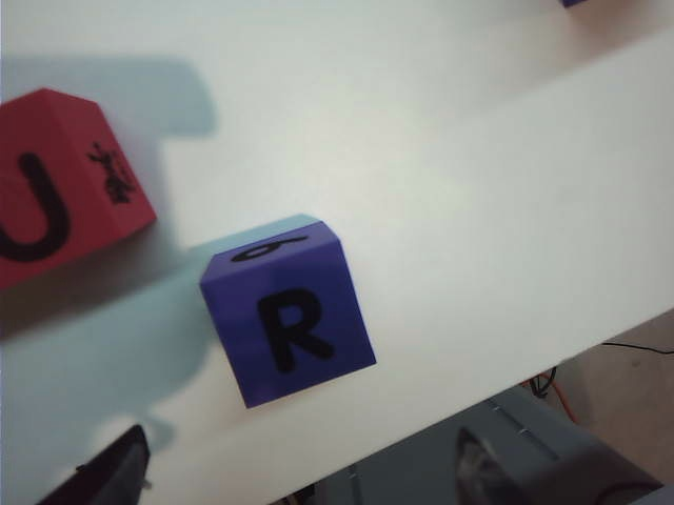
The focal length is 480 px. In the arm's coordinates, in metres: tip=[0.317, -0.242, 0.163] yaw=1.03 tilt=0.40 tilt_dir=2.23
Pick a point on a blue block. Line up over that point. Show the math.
Blue block: at (279, 295)
Where the gripper would land: (287, 331)
Gap right in the picture: about -0.003 m
Gap up in the picture: about 0.013 m
Picture right, in the arm's axes = (cos(yaw), sin(yaw)) = (cos(1.03), sin(1.03)) = (0.515, 0.857)
Picture up, in the arm's axes = (-sin(yaw), cos(yaw)) = (-0.857, 0.515)
Move = gap right * picture right + gap up * picture up = -0.003 * (0.515, 0.857) + 0.013 * (-0.857, 0.515) = (-0.013, 0.004) m
New position = tip + move = (0.317, -0.242) + (-0.013, 0.004) = (0.304, -0.238) m
Distance to move = sqrt((-0.013)^2 + 0.004^2) = 0.014 m
Lined up to begin with (within 0.02 m)? 0.014 < 0.02, so yes
